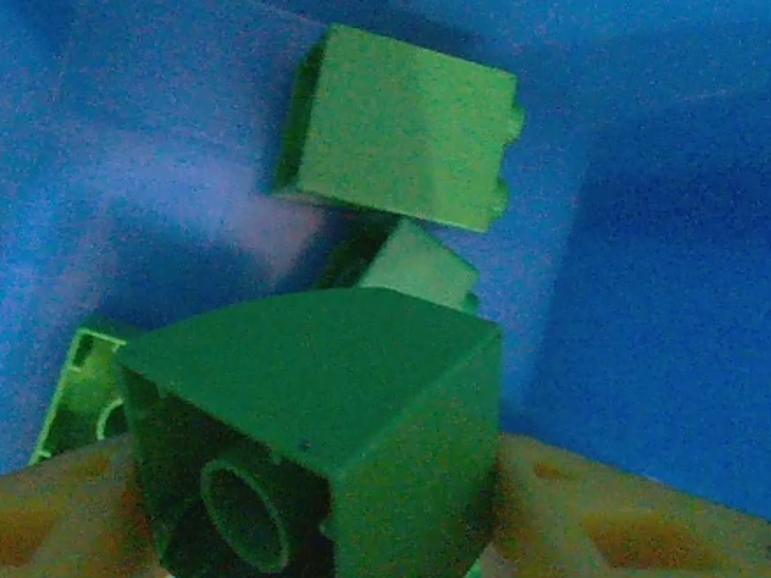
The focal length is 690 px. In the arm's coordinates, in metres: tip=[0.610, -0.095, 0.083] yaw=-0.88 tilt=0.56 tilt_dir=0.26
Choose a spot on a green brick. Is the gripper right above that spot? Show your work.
Green brick: at (329, 452)
Where the gripper would land: (320, 471)
Gap right in the image ≈ -0.008 m
Gap up in the image ≈ 0.013 m
Image right, in the arm's axes = (cos(yaw), sin(yaw)) = (cos(-0.88), sin(-0.88)) = (0.637, -0.771)
Image up, in the arm's axes = (-sin(yaw), cos(yaw)) = (0.771, 0.637)
Move = gap right × image right + gap up × image up = -0.008 × (0.637, -0.771) + 0.013 × (0.771, 0.637) = (0.005, 0.014) m
New position = tip + move = (0.610, -0.095) + (0.005, 0.014) = (0.615, -0.081) m
Length of the move = √(0.005² + 0.014²) = 0.015 m
Lined up (within 0.02 m)? 0.015 < 0.02, so yes
